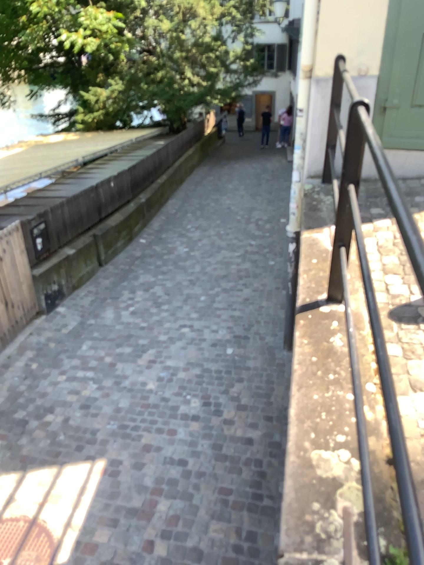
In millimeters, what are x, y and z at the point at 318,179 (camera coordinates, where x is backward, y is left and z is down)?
(-3887, -883, -858)

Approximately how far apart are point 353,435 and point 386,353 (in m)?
0.42

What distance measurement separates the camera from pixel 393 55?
3.37 meters

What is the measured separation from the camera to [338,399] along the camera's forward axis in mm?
1759

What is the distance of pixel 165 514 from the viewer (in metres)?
3.12

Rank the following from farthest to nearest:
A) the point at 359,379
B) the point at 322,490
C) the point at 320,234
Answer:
1. the point at 320,234
2. the point at 359,379
3. the point at 322,490

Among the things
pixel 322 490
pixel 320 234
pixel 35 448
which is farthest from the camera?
pixel 35 448

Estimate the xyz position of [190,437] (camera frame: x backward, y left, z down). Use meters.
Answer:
(-3.81, 0.19, 1.29)

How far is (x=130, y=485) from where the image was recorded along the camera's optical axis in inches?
132

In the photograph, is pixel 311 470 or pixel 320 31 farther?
pixel 320 31

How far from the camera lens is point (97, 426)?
396 centimetres

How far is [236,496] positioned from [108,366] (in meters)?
2.11

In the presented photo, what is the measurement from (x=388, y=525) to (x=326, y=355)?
732mm

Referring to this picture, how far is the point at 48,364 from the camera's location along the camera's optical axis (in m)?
4.94

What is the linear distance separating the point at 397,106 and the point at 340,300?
1938mm

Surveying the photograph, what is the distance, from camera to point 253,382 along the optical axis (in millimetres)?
4477

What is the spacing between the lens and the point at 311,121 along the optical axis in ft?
12.4

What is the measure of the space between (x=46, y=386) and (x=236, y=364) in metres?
1.90

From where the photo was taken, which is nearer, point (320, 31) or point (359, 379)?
point (359, 379)

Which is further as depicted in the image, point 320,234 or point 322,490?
point 320,234

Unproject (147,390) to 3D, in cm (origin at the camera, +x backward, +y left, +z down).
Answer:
(-441, 62, 105)

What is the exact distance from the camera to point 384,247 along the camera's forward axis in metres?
2.81

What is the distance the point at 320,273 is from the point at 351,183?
0.68 metres
